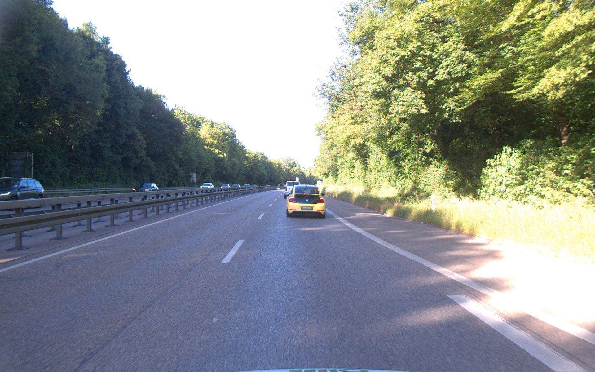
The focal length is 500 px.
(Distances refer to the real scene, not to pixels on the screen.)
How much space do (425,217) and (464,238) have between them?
659 centimetres

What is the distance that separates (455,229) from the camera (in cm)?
1756

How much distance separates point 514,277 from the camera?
852 cm

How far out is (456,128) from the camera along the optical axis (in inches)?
1300

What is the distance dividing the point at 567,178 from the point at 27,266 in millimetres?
16155

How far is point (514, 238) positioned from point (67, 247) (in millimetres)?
11227

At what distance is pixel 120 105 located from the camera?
198 ft

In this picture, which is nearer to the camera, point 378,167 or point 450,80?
point 450,80

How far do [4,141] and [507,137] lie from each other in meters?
37.4

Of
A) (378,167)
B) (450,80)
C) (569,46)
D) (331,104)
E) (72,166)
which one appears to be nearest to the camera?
(569,46)

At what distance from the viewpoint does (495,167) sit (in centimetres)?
2194

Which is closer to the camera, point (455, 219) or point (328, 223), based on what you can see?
point (455, 219)

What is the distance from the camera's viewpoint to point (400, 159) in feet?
127

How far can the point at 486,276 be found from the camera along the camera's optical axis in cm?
856

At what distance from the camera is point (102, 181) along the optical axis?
62639 mm

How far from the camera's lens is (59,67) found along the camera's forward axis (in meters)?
42.8

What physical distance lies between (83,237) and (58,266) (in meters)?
4.53

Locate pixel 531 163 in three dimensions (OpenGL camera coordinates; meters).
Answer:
(8.66, 0.69, -18.95)

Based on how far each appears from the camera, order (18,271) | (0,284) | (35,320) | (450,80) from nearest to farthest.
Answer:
(35,320) < (0,284) < (18,271) < (450,80)

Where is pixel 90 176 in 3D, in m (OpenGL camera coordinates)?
(-25.48, 0.75, -60.29)

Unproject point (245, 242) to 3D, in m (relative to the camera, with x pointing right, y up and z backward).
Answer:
(-1.48, -1.47, -13.03)

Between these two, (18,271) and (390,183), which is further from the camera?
(390,183)

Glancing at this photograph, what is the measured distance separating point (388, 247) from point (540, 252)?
361 cm
